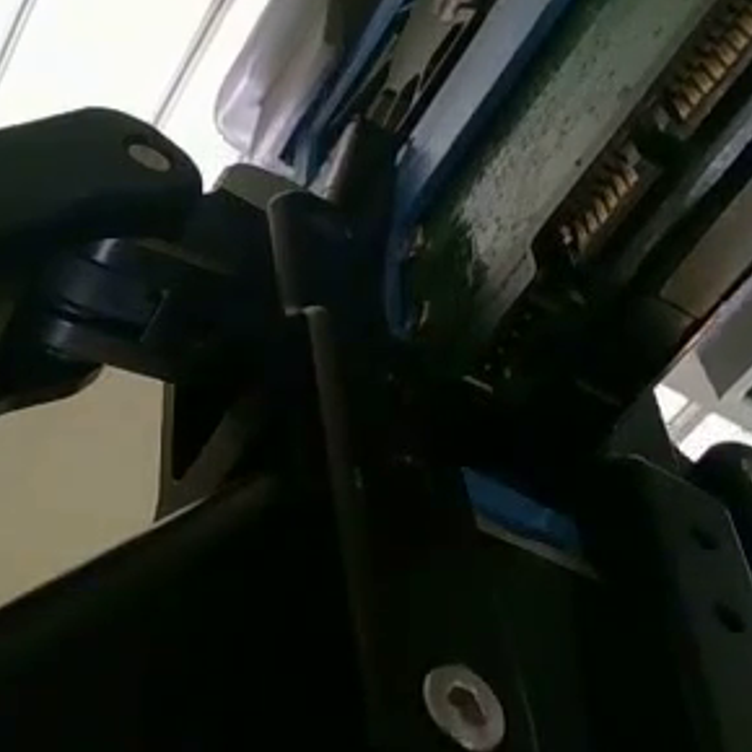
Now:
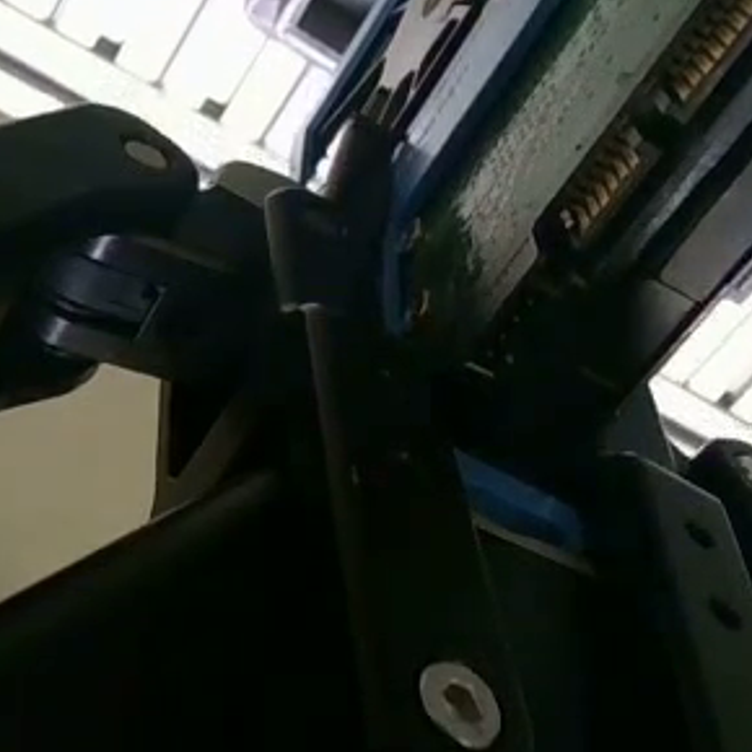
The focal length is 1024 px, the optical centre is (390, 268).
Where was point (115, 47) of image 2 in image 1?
hidden
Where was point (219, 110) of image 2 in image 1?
hidden
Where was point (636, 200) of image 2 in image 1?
moved
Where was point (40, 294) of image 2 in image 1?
on the gripper
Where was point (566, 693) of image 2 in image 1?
on the gripper
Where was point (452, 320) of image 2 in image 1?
on the gripper
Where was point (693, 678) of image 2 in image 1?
on the gripper
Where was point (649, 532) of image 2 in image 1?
on the gripper
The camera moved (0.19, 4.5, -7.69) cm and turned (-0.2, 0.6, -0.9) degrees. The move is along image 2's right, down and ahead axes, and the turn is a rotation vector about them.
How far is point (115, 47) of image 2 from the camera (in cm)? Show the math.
Match in image 1: hidden, so can't triangulate
Estimated depth ≈ 34.3 cm
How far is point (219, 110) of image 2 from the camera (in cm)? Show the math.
Match in image 1: hidden, so can't triangulate
Estimated depth ≈ 35.4 cm
